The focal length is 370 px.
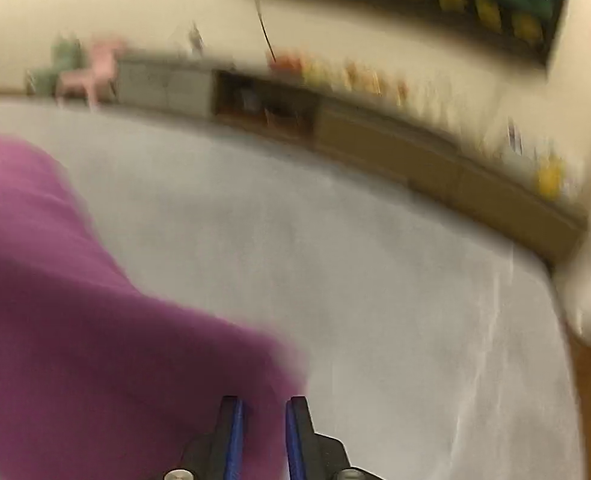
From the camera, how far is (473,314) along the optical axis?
0.825 feet

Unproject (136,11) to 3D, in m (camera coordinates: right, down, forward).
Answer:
(-0.967, -1.569, 1.933)

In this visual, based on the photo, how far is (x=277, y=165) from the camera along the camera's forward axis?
0.41 metres

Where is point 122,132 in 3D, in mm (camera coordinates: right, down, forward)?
(-223, -152, 440)

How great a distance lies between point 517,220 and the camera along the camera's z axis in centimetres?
151.1

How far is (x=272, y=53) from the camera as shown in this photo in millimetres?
1920

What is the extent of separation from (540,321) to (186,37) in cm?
232.4

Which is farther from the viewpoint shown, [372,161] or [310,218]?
[372,161]

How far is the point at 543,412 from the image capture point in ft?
0.60

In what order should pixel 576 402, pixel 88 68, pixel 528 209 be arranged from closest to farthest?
pixel 576 402
pixel 528 209
pixel 88 68

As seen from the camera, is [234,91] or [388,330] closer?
[388,330]

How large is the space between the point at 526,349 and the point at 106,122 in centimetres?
56.9

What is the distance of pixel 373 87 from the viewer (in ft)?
5.92

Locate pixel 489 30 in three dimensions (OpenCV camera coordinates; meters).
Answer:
(0.970, -1.099, 1.453)

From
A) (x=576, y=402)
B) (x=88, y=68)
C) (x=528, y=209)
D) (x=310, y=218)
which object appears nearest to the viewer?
(x=576, y=402)

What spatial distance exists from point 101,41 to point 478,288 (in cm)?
260.2

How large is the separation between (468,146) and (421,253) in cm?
141.1

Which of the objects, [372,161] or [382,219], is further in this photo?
[372,161]

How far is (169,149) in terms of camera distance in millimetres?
402

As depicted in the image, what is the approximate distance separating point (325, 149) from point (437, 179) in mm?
531

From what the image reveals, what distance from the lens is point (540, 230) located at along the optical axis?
4.845ft

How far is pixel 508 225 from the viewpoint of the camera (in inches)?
60.54

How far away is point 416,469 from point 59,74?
110.59 inches
